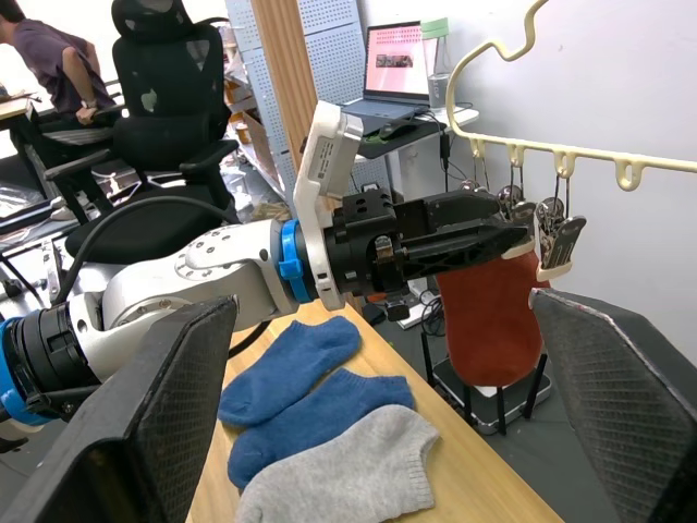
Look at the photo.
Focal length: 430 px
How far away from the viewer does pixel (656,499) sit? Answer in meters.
Pixel (656,499) is at a depth of 0.07 m.
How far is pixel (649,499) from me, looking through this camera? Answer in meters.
In this image, the depth of pixel (649,499) is roughly 0.07 m.
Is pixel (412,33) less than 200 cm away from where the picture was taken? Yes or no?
yes
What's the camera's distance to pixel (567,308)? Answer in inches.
The distance between the lens and pixel (567,308) is 4 in.
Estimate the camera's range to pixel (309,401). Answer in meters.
Pixel (309,401) appears at a camera distance of 0.41 m.
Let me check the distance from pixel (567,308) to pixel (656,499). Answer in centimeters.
Pixel (567,308) and pixel (656,499) are 4 cm apart.
